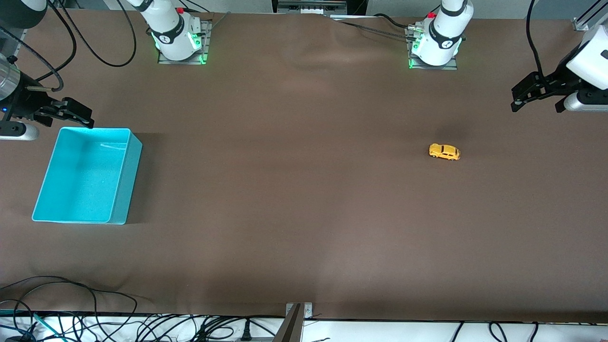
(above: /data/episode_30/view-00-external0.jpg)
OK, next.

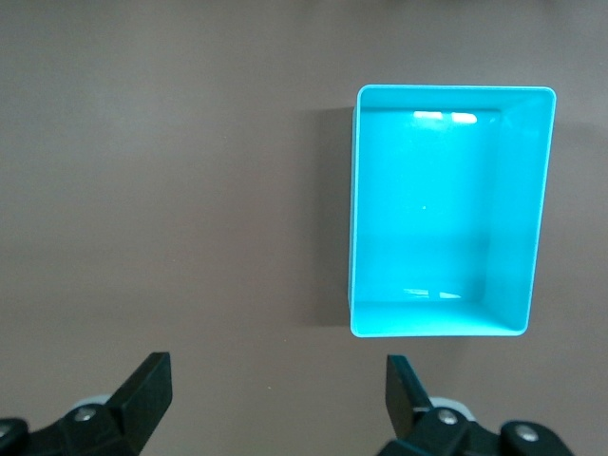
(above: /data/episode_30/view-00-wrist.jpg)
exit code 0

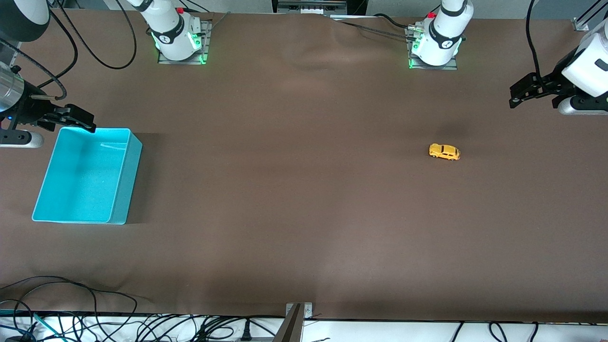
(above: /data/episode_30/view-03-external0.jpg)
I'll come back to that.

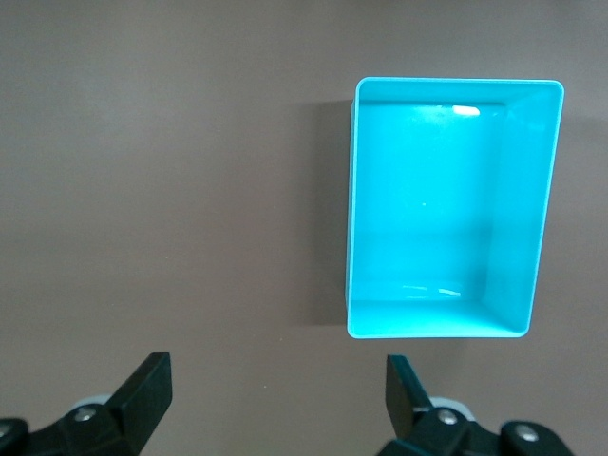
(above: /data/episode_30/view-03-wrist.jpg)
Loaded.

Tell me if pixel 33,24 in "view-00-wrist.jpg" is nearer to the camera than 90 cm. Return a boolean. true
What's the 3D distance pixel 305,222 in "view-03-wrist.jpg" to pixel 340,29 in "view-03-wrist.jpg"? approximately 26.8 cm
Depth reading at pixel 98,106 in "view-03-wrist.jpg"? approximately 50.4 cm
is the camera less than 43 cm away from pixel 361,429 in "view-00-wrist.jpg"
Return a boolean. false
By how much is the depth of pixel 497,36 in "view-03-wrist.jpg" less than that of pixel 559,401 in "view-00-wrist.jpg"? 12.9 cm
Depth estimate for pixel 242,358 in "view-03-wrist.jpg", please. approximately 58.9 cm
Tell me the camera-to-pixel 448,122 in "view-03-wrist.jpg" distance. approximately 51.9 cm
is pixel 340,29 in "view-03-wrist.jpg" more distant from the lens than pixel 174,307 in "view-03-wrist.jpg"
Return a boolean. false
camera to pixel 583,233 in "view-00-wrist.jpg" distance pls approximately 57.0 cm
